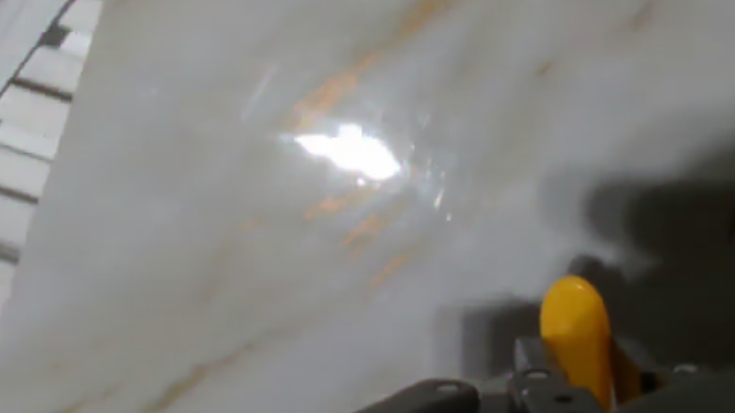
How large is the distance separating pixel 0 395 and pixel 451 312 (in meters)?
0.195

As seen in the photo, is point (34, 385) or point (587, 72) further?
point (34, 385)

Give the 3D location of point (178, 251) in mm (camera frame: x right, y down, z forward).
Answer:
(-81, 19, 374)

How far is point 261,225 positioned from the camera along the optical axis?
1.215ft

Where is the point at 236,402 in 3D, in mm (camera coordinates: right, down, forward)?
(-55, 83, 371)

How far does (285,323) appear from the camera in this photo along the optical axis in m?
0.369

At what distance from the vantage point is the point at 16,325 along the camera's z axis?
38.2 cm

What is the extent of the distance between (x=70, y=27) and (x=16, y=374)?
151mm

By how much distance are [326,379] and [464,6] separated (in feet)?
0.556

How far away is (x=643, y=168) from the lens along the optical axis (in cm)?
35.2

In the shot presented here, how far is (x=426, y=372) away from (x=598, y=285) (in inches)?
3.19

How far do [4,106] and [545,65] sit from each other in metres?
0.235

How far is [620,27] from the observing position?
0.354 metres

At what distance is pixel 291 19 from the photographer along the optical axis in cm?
36.9

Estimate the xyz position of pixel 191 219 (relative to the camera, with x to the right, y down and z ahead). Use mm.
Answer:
(-75, 5, 374)

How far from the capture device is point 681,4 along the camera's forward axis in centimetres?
35.1

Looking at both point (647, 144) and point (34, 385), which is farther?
point (34, 385)

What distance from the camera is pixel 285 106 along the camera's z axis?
370 millimetres

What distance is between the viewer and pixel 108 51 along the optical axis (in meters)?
0.378

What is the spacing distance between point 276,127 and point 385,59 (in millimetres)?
55
